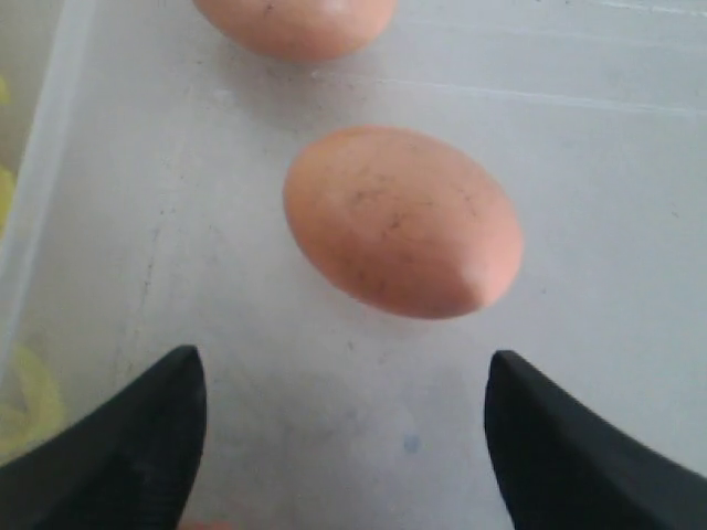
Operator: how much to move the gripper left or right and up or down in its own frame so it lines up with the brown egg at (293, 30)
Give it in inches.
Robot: 0.6 in to the left / 2.9 in up.
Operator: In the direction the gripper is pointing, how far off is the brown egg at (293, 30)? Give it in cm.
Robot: Around 5.1 cm.
